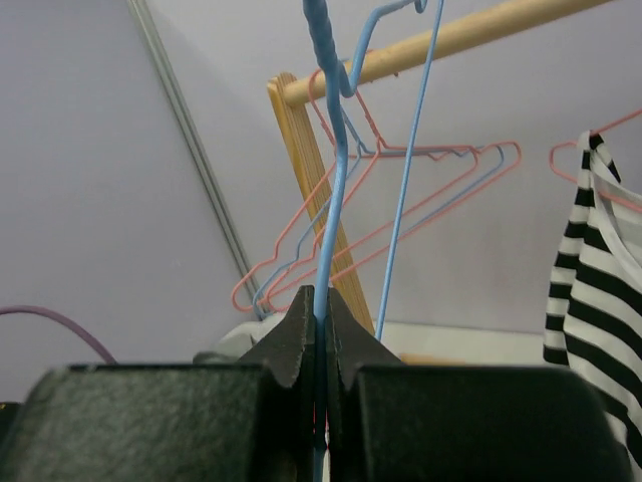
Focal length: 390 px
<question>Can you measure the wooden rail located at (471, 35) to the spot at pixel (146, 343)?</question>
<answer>approximately 905 mm</answer>
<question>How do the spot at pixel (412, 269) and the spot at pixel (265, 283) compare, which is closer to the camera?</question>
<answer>the spot at pixel (412, 269)</answer>
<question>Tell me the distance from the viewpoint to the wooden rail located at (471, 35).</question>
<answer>approximately 348 mm</answer>
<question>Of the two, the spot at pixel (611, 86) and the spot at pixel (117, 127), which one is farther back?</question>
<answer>the spot at pixel (117, 127)</answer>
